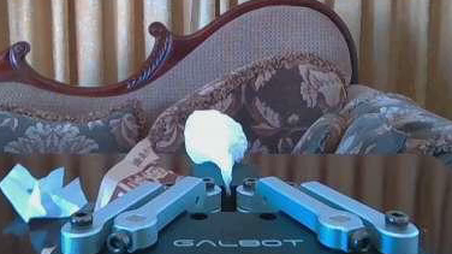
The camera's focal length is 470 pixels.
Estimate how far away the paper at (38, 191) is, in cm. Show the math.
True size ≈ 8.6 cm
Edge pixels: (3, 195), (81, 188)
Apparent size = √((81 - 3)² + (195 - 188)²) = 78 px
Distance from the camera = focal length · true size / apparent size = 470 · 8.6 / 78 = 51.8 cm
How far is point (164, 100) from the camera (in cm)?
185.5
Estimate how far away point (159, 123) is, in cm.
164.5
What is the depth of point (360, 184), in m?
0.622
